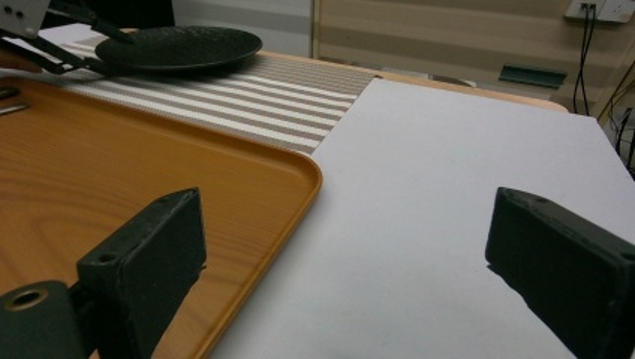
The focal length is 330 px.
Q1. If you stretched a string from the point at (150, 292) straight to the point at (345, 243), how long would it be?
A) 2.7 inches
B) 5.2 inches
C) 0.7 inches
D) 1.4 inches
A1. B) 5.2 inches

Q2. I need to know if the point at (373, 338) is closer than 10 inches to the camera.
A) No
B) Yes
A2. B) Yes

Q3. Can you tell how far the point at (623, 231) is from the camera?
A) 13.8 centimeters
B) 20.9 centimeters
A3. B) 20.9 centimeters

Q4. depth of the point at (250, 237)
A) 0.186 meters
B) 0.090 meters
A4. A) 0.186 meters

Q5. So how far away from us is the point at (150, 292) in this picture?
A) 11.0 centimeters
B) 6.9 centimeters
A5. B) 6.9 centimeters

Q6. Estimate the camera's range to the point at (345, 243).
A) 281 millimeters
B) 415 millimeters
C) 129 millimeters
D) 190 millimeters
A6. D) 190 millimeters

